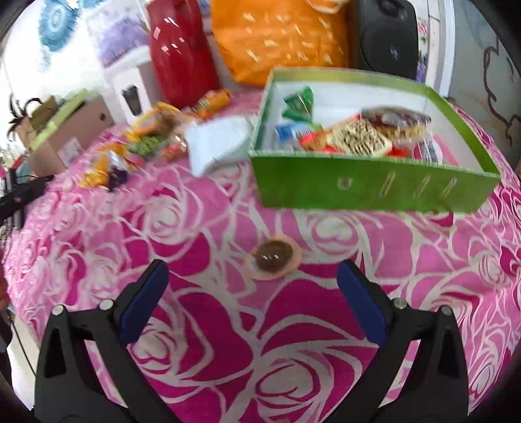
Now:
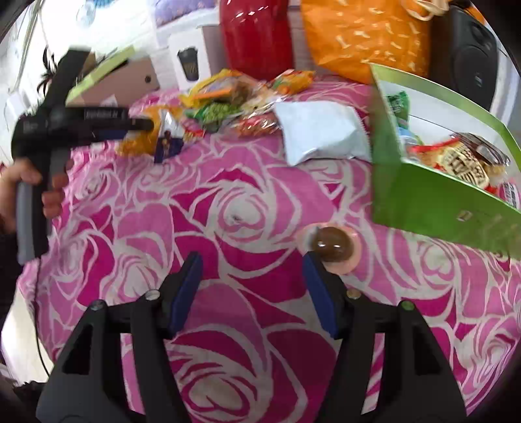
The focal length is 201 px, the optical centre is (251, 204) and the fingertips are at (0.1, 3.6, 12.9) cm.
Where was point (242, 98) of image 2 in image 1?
[168, 128]
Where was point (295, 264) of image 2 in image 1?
[198, 247]
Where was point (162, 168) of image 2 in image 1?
[114, 195]
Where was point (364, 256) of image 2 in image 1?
[253, 234]
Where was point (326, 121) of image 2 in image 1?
[221, 134]
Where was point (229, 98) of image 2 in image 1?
[156, 132]
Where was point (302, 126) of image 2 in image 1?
[202, 144]
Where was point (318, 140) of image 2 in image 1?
[214, 151]
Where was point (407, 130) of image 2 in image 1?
[307, 122]
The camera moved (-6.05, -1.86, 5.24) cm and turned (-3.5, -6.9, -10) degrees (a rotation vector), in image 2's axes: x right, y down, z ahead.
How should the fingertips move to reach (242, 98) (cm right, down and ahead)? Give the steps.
Match in image 1: (168, 128)
Lens distortion: too large to triangulate
Depth by eye ≈ 23.3 cm
Right of the camera ≈ -1.2 cm
Down from the camera ≈ -13.8 cm
Offset = (right, down, depth) - fingertips = (-1.2, -13.8, 23.3) - (0.1, 3.6, 12.9) = (-1.3, -17.4, 10.4) cm
Between the fingers? no
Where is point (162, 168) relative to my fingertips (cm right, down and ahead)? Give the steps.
Match in image 1: (114, 195)
Lens distortion: too large to triangulate
Depth by eye ≈ 20.6 cm
Right of the camera ≈ -9.9 cm
Down from the camera ≈ -4.1 cm
Offset = (right, down, depth) - fingertips = (-9.9, -4.1, 20.6) - (0.1, 3.6, 12.9) = (-10.0, -7.7, 7.7) cm
Between the fingers? no
